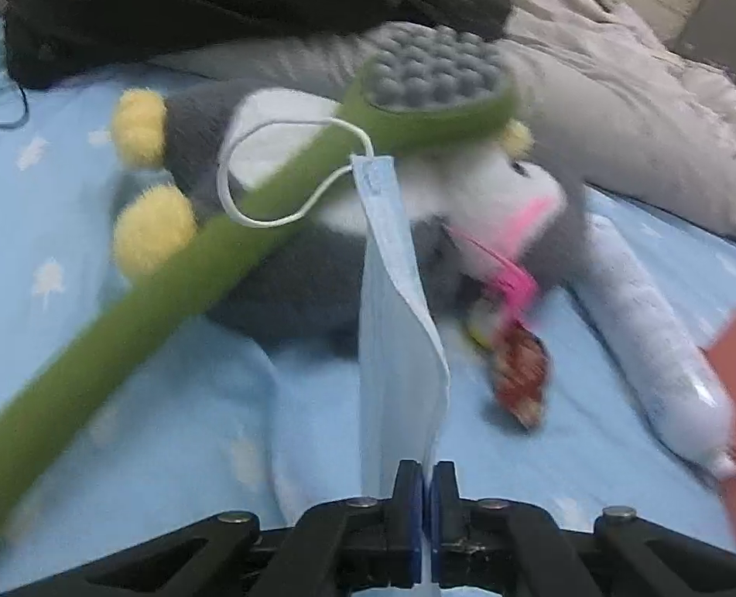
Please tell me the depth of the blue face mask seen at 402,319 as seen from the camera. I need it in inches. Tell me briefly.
Looking through the camera, the blue face mask seen at 402,319 is about 5.4 in away.

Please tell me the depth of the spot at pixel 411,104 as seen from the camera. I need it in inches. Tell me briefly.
Looking through the camera, the spot at pixel 411,104 is about 11.7 in away.

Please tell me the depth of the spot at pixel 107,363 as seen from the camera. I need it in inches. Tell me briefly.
Looking through the camera, the spot at pixel 107,363 is about 8.1 in away.

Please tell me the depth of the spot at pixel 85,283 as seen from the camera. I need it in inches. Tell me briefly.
Looking through the camera, the spot at pixel 85,283 is about 11.9 in away.

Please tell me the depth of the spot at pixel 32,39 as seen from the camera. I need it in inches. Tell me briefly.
Looking through the camera, the spot at pixel 32,39 is about 16.0 in away.

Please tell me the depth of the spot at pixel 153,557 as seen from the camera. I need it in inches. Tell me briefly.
Looking through the camera, the spot at pixel 153,557 is about 3.1 in away.

